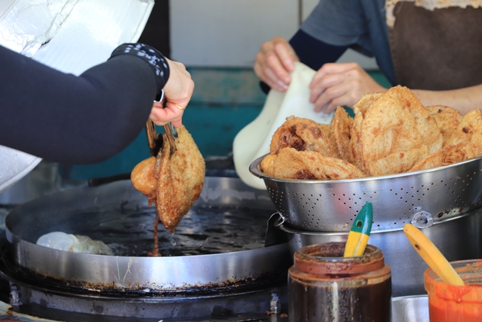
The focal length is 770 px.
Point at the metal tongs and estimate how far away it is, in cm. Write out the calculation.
Position in the image: (158, 138)
Edge pixels: (156, 156), (160, 91)
Apparent span = √((160 − 156)² + (156 − 91)²) = 65 px
Real span ≈ 11.6 cm
Depth = focal length × real span / apparent span = 770 × 11.6 / 65 = 137.4 cm
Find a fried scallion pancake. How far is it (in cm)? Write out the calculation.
Position in the image: (171, 179)
Edge pixels: (155, 254), (184, 127)
Apparent span = √((184 − 155)² + (254 − 127)²) = 130 px
Real span ≈ 23.0 cm
Depth = focal length × real span / apparent span = 770 × 23.0 / 130 = 136.2 cm
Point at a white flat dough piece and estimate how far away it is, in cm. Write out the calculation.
Position in the image: (272, 121)
Edge pixels: (236, 171), (315, 72)
Apparent span = √((315 − 236)² + (171 − 72)²) = 127 px
Real span ≈ 26.0 cm
Depth = focal length × real span / apparent span = 770 × 26.0 / 127 = 157.6 cm
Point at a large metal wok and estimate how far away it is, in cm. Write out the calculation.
Position in the image: (133, 241)
Edge pixels: (8, 237), (285, 245)
Apparent span = √((285 − 8)² + (245 − 237)²) = 277 px
Real span ≈ 50.9 cm
Depth = focal length × real span / apparent span = 770 × 50.9 / 277 = 141.5 cm
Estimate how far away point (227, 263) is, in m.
1.184
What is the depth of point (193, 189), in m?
1.413
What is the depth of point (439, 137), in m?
1.176
